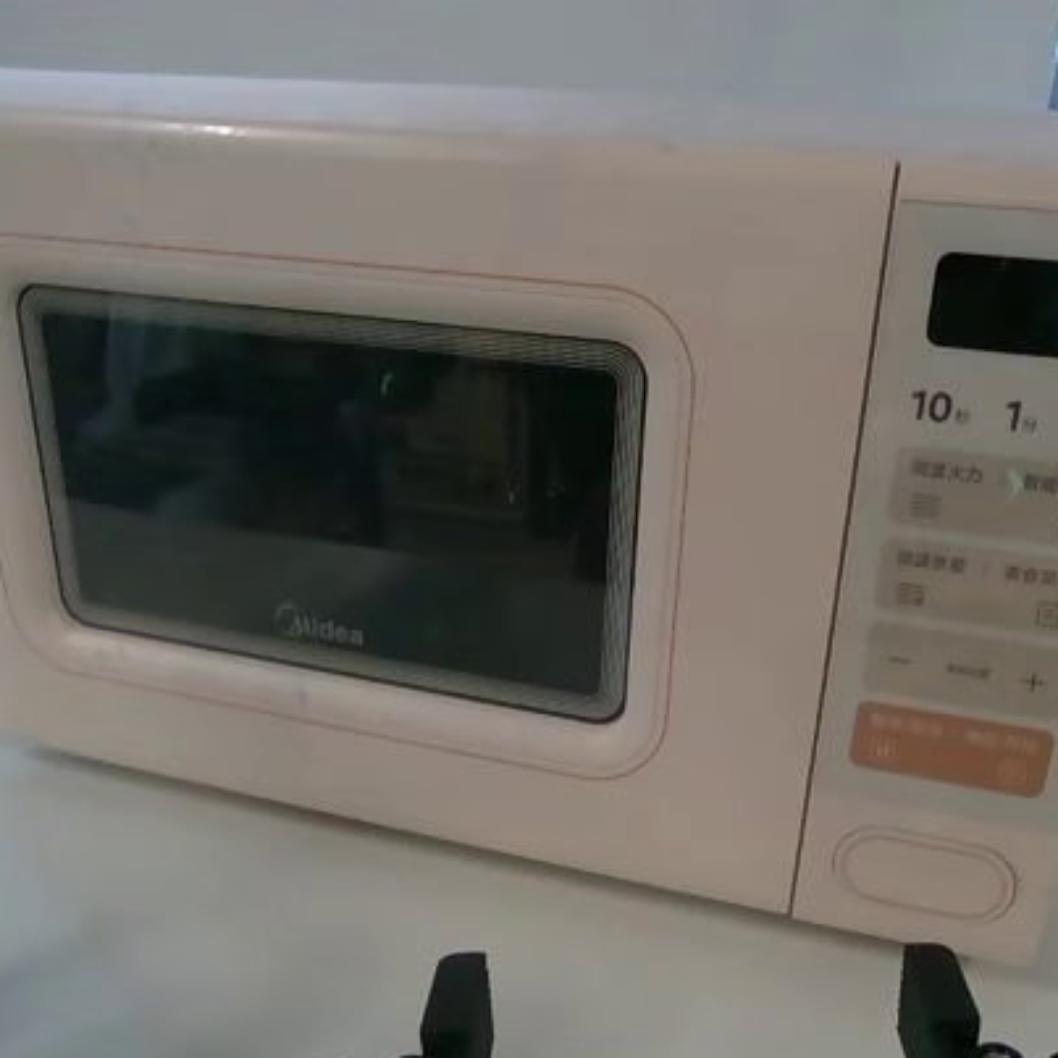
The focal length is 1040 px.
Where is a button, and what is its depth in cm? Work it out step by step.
Location: (996, 497)
Endpoints: (996, 537), (1006, 459)
Size in the image = sqrt((1006 - 996)^2 + (537 - 459)^2) = 79 px
Actual size ≈ 2.2 cm
Distance = focal length * actual size / size in the image = 1040 * 2.2 / 79 = 29.0 cm
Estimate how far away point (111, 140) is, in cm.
31.3
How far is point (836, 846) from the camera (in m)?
0.34
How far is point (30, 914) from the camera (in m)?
0.34
